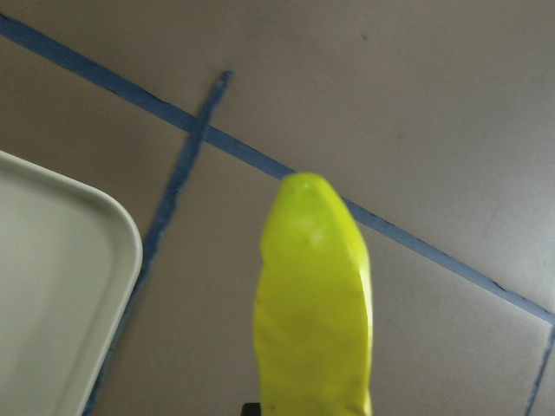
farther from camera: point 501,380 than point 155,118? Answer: Yes
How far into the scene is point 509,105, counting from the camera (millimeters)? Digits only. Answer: 366
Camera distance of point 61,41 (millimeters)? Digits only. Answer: 200
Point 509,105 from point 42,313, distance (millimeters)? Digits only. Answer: 396
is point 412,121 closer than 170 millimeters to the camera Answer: No
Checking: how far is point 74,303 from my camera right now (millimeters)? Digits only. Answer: 212
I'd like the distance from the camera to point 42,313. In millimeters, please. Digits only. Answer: 205
